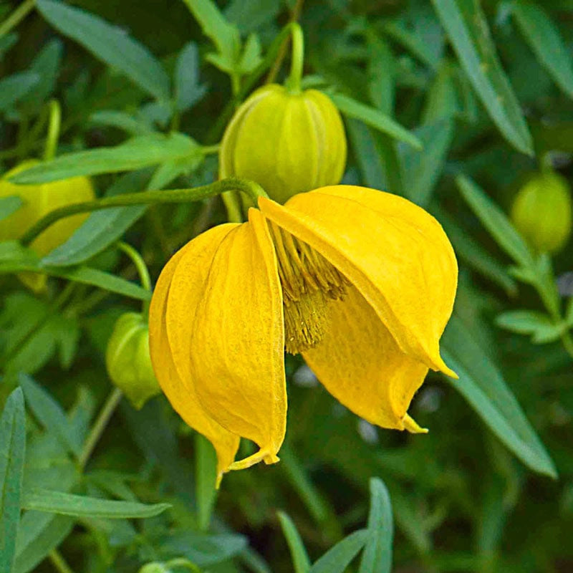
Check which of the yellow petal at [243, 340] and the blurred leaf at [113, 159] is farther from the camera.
blurred leaf
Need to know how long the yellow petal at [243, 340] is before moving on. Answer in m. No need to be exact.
0.03
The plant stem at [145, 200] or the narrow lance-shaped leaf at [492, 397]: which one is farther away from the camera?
narrow lance-shaped leaf
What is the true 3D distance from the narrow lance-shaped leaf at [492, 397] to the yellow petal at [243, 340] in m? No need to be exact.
0.10
